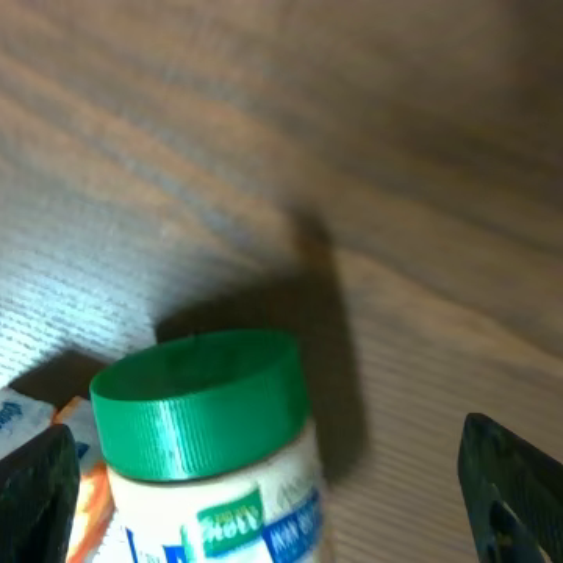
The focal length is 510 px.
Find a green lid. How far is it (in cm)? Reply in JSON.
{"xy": [202, 407], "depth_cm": 12.8}
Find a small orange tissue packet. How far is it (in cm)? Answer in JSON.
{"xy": [14, 416], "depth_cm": 17.8}
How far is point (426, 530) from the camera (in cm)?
20.8
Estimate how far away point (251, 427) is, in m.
0.132
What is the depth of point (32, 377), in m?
0.198
